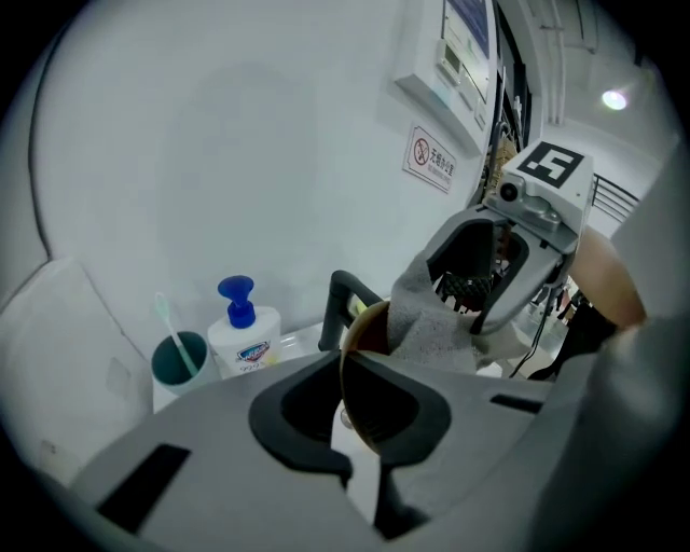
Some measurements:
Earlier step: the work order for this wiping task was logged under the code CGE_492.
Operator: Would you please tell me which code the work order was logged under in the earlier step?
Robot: The work order was logged under the code CGE_492.
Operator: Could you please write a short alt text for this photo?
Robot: A wrist-camera view of robot grippers working with a grey cloth near a white wall and some toiletries.
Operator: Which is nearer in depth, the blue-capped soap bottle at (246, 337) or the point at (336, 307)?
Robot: the blue-capped soap bottle
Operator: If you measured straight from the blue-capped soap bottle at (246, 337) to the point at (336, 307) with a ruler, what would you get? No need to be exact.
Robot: 0.14m
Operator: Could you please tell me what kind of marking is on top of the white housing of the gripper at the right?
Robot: A black-and-white square fiducial marker
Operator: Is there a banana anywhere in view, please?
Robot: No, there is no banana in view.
